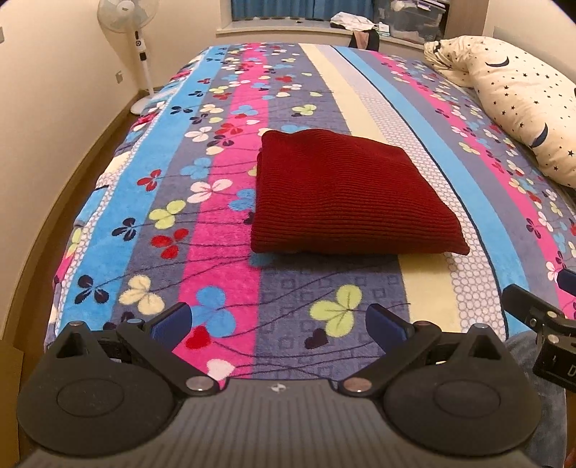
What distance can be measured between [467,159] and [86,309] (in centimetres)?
91.3

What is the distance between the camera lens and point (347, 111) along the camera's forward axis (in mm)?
687

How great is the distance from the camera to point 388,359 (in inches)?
2.77

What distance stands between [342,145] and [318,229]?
162 mm

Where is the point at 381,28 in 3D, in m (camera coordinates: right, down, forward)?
(0.846, -1.773, 1.586)

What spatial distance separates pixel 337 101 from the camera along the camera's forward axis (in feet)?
2.39

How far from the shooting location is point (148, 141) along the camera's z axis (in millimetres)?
578

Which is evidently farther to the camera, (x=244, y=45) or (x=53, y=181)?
(x=244, y=45)

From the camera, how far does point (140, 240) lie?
0.39 meters

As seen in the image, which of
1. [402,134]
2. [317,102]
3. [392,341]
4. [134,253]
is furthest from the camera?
[317,102]

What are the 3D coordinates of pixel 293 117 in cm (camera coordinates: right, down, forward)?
(3.7, -32.5, 64.9)

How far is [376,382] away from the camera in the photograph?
6.0 centimetres

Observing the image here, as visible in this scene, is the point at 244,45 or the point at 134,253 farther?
the point at 244,45

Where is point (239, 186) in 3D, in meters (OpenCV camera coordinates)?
(-0.073, -0.100, 0.474)

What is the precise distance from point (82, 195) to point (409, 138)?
60.20 inches

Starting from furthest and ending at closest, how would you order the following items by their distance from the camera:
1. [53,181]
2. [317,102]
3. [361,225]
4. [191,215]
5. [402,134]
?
[53,181] > [317,102] > [402,134] > [191,215] > [361,225]

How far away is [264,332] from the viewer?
319 millimetres

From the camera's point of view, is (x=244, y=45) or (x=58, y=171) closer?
(x=58, y=171)

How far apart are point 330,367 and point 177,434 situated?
291 mm

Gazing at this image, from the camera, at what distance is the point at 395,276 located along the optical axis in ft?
1.19

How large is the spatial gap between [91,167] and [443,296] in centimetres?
178.0

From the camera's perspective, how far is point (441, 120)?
72.8 cm

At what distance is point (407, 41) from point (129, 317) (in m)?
2.51
